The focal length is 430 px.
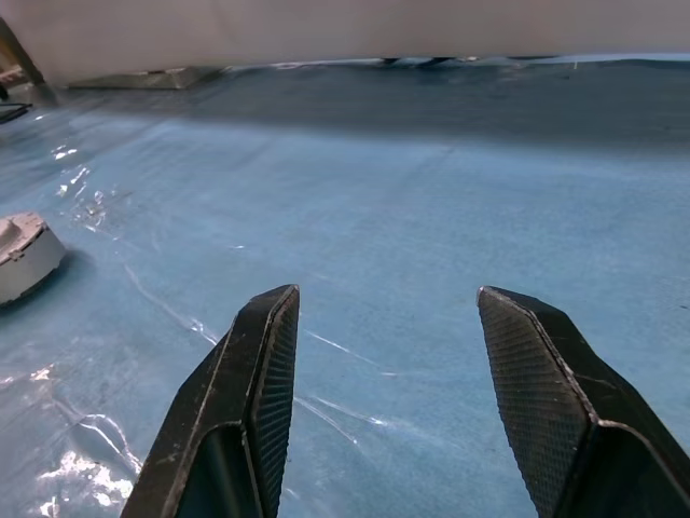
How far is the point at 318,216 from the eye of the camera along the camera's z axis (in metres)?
0.316

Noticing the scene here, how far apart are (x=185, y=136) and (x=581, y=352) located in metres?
0.569

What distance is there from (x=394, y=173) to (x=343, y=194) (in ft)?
0.152

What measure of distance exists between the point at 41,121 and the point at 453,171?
2.823ft

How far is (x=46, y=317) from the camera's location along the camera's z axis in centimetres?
28.6

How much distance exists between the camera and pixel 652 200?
24.7 centimetres

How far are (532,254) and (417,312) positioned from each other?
7.4 cm

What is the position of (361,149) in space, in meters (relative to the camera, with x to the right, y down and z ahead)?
(0.021, -0.104, 0.395)

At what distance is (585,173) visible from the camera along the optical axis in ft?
0.934

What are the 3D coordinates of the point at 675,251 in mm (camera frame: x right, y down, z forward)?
(167, -5, 211)

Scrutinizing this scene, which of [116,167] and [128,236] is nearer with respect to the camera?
[128,236]

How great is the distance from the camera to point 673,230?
8.80 inches

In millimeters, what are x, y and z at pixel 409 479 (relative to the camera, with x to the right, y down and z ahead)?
(25, 77, 151)

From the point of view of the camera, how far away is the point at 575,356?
6.9 cm

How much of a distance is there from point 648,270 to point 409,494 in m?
0.158

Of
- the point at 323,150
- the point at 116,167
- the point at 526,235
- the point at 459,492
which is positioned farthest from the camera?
the point at 116,167

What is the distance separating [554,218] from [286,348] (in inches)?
8.80

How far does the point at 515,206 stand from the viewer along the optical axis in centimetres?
27.1

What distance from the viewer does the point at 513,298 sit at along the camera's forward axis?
89 mm

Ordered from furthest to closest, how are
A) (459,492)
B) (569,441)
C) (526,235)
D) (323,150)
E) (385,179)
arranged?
(323,150), (385,179), (526,235), (459,492), (569,441)

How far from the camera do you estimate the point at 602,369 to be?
0.220 ft

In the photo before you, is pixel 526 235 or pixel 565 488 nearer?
pixel 565 488

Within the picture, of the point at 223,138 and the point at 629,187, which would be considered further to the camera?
the point at 223,138
